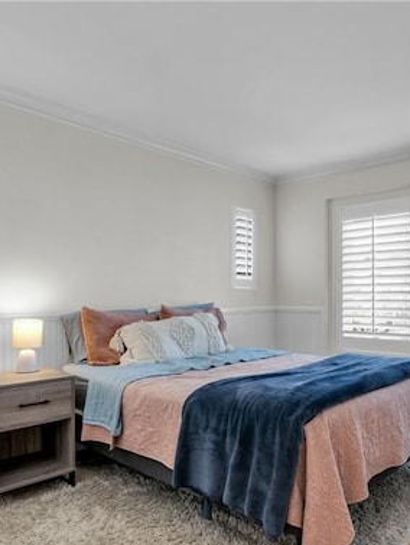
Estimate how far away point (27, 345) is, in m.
2.84
